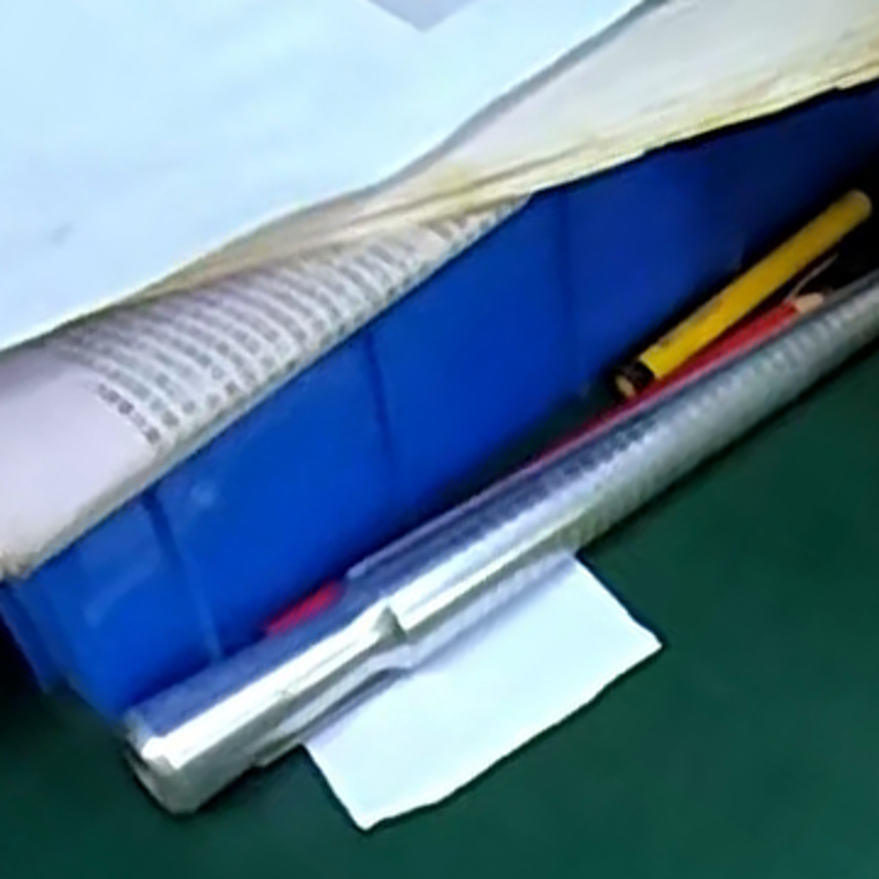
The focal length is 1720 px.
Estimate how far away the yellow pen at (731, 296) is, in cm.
42.5
